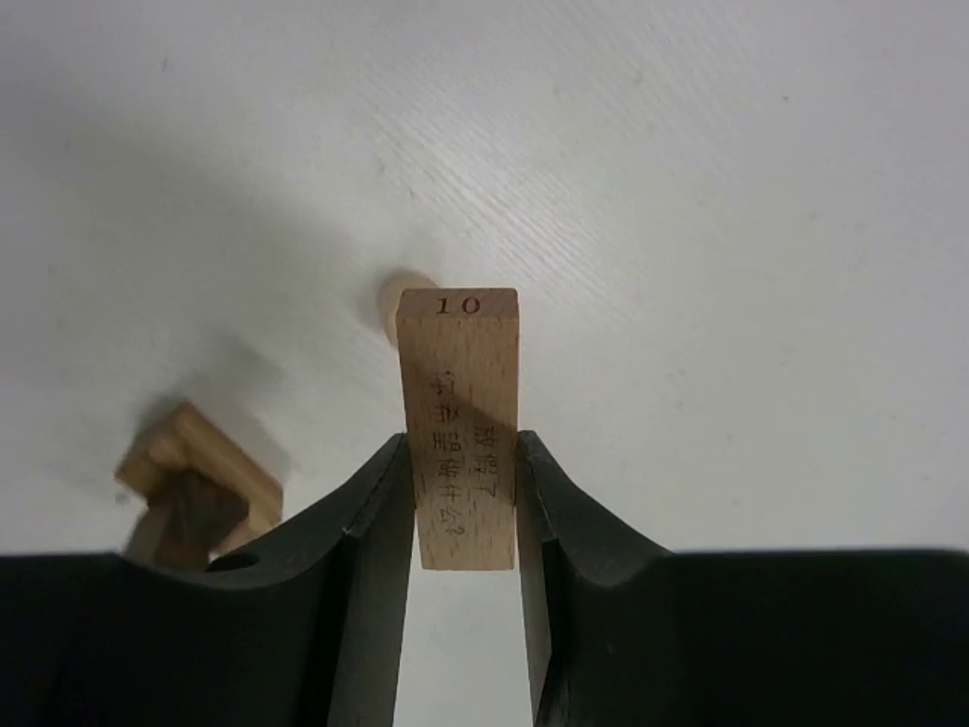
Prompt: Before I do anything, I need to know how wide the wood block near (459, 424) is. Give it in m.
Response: Maybe 0.023m.

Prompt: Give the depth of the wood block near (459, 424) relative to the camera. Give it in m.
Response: Its depth is about 0.126m.

